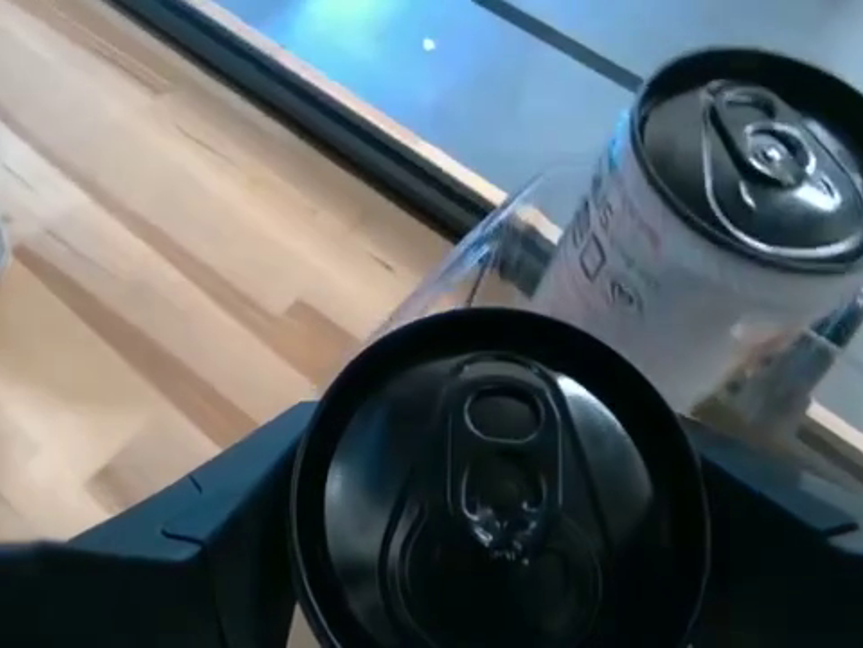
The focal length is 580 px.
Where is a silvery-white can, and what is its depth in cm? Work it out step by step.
Pixel: (756, 198)
Edges: (614, 141), (842, 304)
Apparent span = √((842 − 614)² + (304 − 141)²) = 280 px
True span ≈ 4.9 cm
Distance = focal length × true span ÷ apparent span = 580 × 4.9 ÷ 280 = 10.2 cm
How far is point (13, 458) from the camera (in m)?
0.22
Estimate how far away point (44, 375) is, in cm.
24.0
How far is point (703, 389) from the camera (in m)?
0.13
